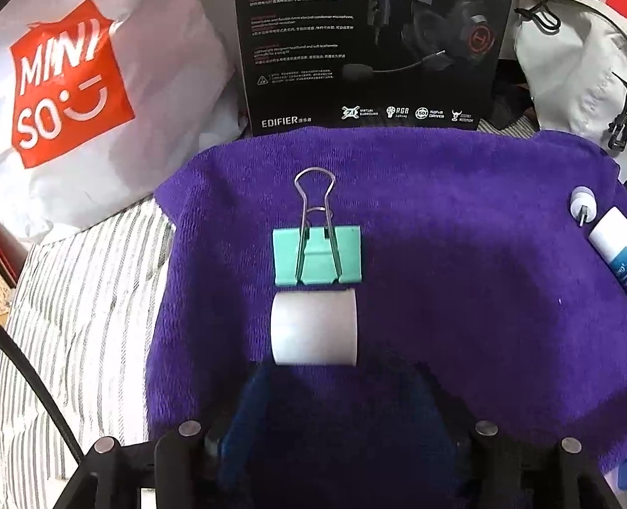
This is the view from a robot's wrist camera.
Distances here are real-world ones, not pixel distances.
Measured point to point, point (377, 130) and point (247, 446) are 17.7 cm apart.
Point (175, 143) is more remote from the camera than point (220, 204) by 2.7 cm.
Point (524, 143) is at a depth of 17.9 cm.
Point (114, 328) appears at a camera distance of 14.3 cm.
